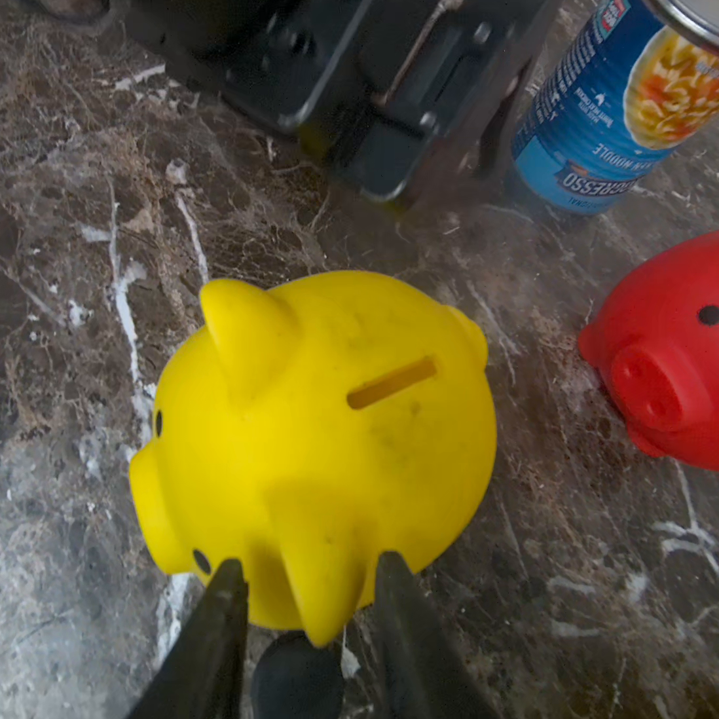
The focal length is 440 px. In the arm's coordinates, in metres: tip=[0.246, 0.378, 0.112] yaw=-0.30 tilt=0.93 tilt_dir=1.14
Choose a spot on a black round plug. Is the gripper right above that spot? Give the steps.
Black round plug: pixel (298, 681)
Where the gripper would land: (311, 580)
Gap right in the picture ≈ 0.014 m (measured in the arm's xy plane; from this camera angle, the point appears left of the landing spot)
Gap up in the picture ≈ -0.034 m
Picture right, in the arm's axes = (cos(yaw), sin(yaw)) = (cos(-0.30), sin(-0.30)) = (0.955, -0.296)
Picture up, in the arm's axes = (-sin(yaw), cos(yaw)) = (0.296, 0.955)
Move = gap right · picture right + gap up · picture up = 0.014 · (0.955, -0.296) + (-0.034) · (0.296, 0.955) = (0.003, -0.037) m
Goal = tip + move = (0.246, 0.378) + (0.003, -0.037) = (0.249, 0.341) m
Distance to move = √(0.003² + (-0.037)²) = 0.037 m
Lined up (within 0.02 m)? 0.037 ≥ 0.02, so no
